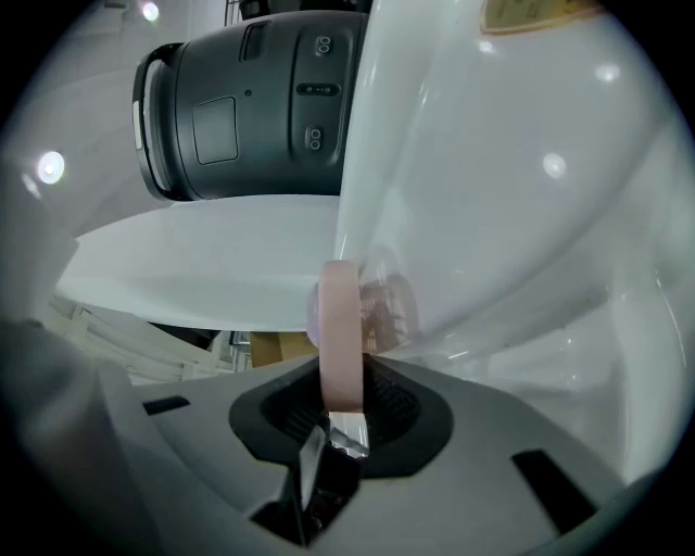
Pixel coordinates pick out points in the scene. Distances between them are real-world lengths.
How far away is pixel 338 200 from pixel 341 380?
37.4cm

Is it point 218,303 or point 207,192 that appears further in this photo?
point 207,192

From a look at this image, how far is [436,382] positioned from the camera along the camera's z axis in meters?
0.066

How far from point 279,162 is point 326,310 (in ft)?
1.375

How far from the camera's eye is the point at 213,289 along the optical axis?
228mm

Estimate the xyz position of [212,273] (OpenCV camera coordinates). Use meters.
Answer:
(-0.213, -0.008, 0.214)

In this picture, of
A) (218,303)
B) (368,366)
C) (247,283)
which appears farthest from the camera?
(218,303)

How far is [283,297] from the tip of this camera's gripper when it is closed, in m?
0.193

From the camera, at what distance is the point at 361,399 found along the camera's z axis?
8.7cm

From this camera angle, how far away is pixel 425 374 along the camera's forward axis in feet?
0.251

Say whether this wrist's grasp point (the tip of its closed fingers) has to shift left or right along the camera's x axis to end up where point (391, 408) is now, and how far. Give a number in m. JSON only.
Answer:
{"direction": "right", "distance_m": 0.030}

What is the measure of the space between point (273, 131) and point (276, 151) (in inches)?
1.88

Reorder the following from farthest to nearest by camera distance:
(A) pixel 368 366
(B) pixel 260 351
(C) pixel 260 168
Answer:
(B) pixel 260 351
(C) pixel 260 168
(A) pixel 368 366

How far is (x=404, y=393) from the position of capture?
0.064 meters

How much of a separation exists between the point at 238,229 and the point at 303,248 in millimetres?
144

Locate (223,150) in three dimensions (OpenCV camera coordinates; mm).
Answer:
(-310, -317, 284)

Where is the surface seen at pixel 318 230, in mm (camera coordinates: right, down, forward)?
(-55, -87, 294)

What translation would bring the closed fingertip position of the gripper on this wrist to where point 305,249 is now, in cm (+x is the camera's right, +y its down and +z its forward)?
(-6.4, -10.1, 15.7)

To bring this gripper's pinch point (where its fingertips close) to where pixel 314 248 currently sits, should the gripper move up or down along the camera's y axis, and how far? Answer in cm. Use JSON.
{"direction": "up", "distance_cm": 10.3}

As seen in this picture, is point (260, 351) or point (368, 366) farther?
point (260, 351)

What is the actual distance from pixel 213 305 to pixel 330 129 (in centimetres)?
45.8

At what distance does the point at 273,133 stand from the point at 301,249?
0.306 meters

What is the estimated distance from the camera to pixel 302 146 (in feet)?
1.047

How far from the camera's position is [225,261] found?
23.0cm

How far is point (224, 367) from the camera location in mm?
2415

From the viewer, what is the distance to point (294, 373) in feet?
0.263

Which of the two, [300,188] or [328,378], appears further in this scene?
[300,188]
